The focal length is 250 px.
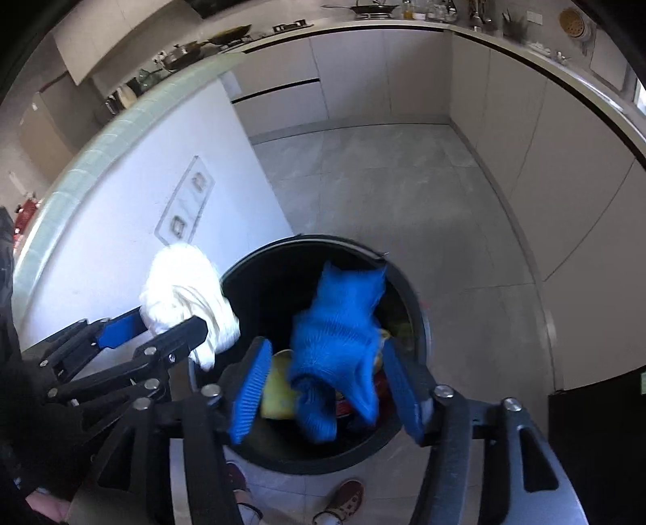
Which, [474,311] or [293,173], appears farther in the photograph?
[293,173]

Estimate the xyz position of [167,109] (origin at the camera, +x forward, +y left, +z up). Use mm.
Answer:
(249, 236, 252)

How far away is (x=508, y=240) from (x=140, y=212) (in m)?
1.244

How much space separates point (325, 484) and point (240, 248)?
79.3cm

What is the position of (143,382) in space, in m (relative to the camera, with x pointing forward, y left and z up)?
(0.075, 0.075, -0.043)

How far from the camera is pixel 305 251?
0.258 metres

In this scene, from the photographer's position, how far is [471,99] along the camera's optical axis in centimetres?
90.5

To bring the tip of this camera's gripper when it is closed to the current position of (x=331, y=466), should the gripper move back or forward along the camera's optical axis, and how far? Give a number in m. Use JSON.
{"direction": "forward", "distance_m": 0.022}

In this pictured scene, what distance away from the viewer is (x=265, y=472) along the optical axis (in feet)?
2.195

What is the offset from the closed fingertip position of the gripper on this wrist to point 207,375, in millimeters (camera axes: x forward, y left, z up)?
(101, 127, -69)

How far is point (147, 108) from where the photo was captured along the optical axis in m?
0.211

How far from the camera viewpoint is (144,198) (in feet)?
0.870

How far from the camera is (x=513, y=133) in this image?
665 mm

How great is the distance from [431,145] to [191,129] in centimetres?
138.7

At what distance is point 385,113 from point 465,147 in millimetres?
576

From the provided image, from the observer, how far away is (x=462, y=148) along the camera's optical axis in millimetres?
1207

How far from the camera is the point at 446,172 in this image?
1.132m

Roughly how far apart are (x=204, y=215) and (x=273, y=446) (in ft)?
1.289

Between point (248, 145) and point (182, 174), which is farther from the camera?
point (248, 145)

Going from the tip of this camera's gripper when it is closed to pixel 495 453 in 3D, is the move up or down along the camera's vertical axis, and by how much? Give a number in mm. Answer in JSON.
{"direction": "down", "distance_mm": 20}

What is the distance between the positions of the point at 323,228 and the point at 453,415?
3.540ft

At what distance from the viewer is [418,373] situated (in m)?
0.085

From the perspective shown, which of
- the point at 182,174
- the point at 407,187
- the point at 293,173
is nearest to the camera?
the point at 182,174

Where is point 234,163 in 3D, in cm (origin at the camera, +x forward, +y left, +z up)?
(51.1, 21.3, 26.8)

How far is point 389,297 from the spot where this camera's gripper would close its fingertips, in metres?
0.115

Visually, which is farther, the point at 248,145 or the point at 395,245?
the point at 395,245

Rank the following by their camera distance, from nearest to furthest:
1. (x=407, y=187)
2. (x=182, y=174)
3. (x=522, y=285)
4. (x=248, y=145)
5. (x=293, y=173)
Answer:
1. (x=182, y=174)
2. (x=248, y=145)
3. (x=522, y=285)
4. (x=407, y=187)
5. (x=293, y=173)
